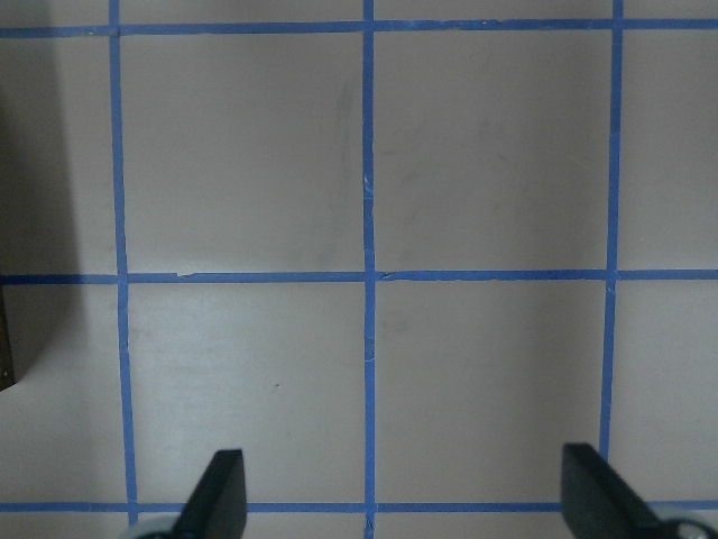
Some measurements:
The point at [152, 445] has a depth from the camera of 53.0 cm.
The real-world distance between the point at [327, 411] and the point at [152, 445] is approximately 18.3 cm.
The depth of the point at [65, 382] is 52.5 cm.
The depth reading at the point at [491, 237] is 51.0 cm.
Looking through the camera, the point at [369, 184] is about 50.6 cm away.
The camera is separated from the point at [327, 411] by 52.6 cm.
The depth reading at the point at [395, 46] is 49.5 cm.
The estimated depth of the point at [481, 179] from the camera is 50.5 cm.
